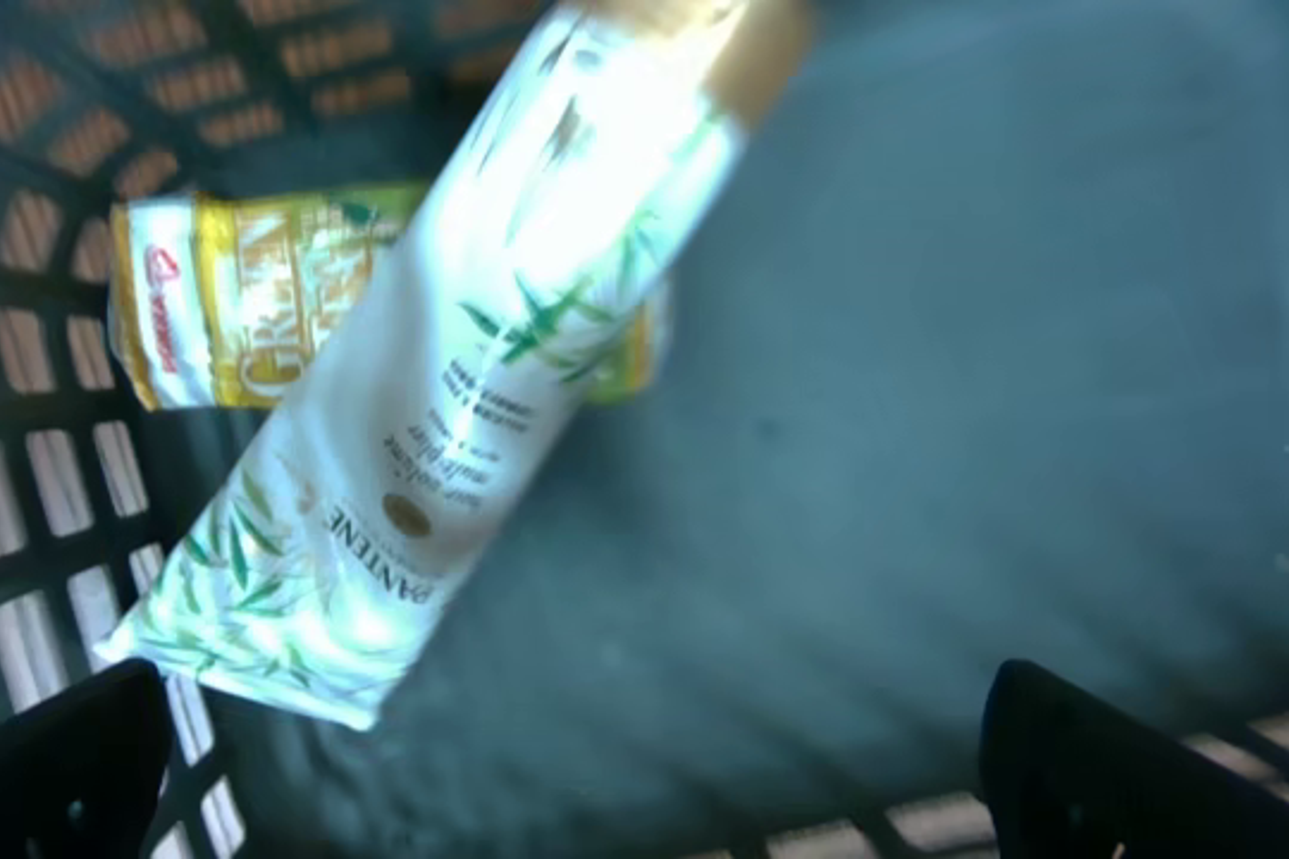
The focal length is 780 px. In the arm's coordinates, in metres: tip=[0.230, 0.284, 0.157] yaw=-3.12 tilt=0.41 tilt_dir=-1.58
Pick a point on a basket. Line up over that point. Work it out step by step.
Basket: at (944, 497)
Spot straight below the gripper: (553, 524)
Gap right in the picture ≈ 0.115 m
Gap up in the picture ≈ 0.009 m
Picture right, in the arm's axes = (cos(yaw), sin(yaw)) = (cos(-3.12), sin(-3.12)) = (-1.000, -0.022)
Picture up, in the arm's axes = (-sin(yaw), cos(yaw)) = (0.022, -1.000)
Move = gap right × picture right + gap up × picture up = 0.115 × (-1.000, -0.022) + 0.009 × (0.022, -1.000) = (-0.115, -0.012) m
Target = tip + move = (0.230, 0.284) + (-0.115, -0.012) = (0.115, 0.272) m
Length of the move = √((-0.115)² + (-0.012)²) = 0.116 m
Lined up before moving (within 0.02 m)? 0.116 ≥ 0.02, so no
